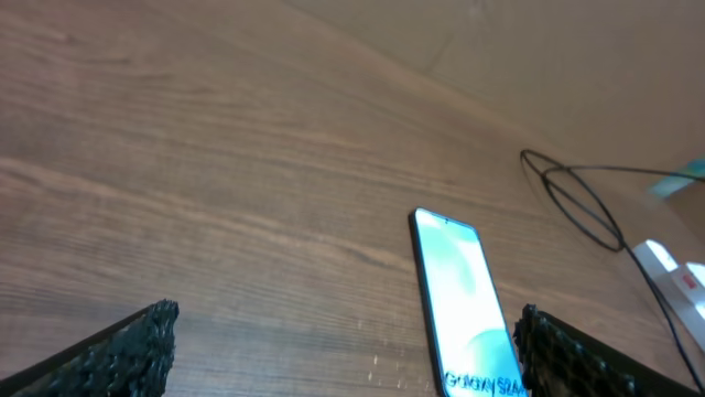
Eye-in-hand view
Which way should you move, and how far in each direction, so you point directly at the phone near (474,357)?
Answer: Right: 84 millimetres, then down: 134 millimetres
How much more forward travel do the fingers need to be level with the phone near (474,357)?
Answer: 102 millimetres
